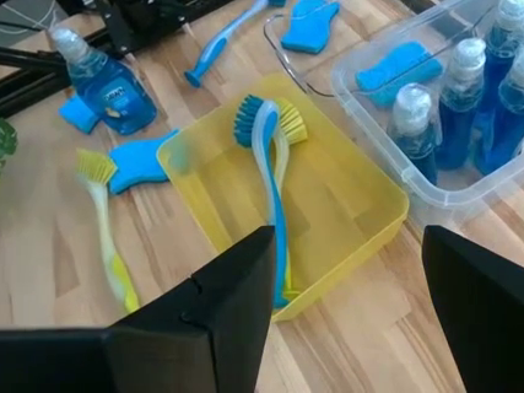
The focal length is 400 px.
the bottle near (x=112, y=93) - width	6.8cm
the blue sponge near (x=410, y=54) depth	55.2cm
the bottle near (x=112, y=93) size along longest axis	16.6cm
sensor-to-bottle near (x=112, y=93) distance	52.3cm
